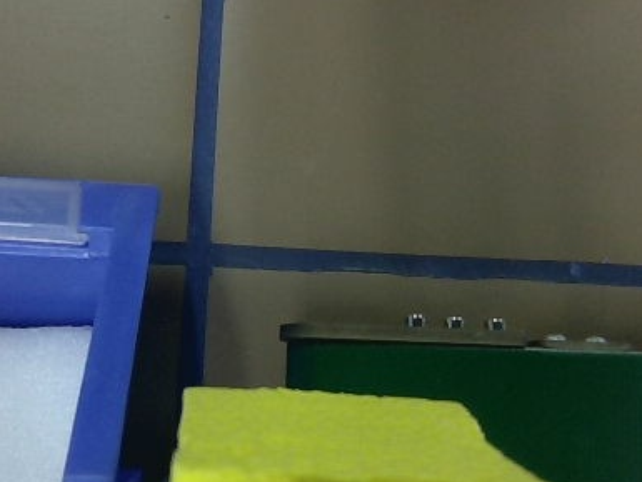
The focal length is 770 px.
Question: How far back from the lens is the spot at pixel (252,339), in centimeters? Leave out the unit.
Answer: 31.6

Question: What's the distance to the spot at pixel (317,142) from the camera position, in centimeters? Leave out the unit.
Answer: 33.8

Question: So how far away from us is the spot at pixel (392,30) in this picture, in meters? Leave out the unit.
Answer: 0.354

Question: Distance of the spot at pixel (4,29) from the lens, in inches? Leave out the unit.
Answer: 12.8

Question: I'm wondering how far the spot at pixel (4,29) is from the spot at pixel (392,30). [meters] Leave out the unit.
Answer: 0.172

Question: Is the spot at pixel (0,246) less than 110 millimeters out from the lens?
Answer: no

